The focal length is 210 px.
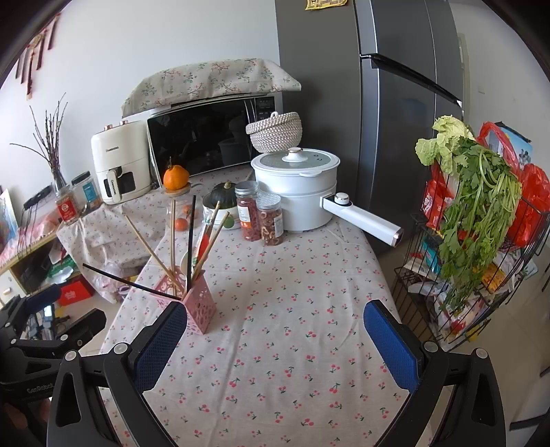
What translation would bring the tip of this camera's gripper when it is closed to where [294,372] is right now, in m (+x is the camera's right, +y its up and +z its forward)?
(0.026, -0.164, 0.152)

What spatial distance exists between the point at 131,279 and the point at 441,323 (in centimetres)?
104.6

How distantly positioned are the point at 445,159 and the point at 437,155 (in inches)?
1.43

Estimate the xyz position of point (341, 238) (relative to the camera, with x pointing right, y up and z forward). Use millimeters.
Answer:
(170, 9, 540)

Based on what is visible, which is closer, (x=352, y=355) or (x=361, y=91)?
(x=352, y=355)

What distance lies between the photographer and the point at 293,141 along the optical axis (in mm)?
565

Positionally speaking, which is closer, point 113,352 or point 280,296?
point 113,352

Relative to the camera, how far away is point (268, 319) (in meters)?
0.369

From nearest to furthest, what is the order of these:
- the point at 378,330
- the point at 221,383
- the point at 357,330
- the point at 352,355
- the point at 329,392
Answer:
1. the point at 378,330
2. the point at 329,392
3. the point at 221,383
4. the point at 352,355
5. the point at 357,330

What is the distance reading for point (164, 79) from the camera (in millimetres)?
434

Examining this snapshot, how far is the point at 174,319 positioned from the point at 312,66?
91.8 cm

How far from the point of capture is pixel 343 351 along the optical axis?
0.300 meters

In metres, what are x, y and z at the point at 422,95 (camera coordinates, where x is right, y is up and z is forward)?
(0.548, 0.550, 0.507)

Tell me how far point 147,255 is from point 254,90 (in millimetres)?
722

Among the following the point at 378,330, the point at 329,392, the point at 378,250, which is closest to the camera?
the point at 378,330

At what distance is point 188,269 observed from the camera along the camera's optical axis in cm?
29.7

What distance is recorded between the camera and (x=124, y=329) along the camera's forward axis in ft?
1.106

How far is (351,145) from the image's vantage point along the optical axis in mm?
639

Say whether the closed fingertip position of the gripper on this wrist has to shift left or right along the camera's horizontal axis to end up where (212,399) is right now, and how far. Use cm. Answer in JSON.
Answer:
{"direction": "left", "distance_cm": 9.8}

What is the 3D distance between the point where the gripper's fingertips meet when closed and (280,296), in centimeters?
29.0

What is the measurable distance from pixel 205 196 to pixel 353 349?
56.5cm

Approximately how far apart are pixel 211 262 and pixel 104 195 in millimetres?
561

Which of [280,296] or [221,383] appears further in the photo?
[280,296]

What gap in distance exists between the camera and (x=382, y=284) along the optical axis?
404 mm

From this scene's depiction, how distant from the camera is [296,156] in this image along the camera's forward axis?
51.8cm

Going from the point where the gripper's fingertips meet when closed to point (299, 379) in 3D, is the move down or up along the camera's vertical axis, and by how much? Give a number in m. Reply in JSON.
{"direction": "down", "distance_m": 0.171}

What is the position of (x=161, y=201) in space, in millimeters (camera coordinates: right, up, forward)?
(-436, 153, 704)
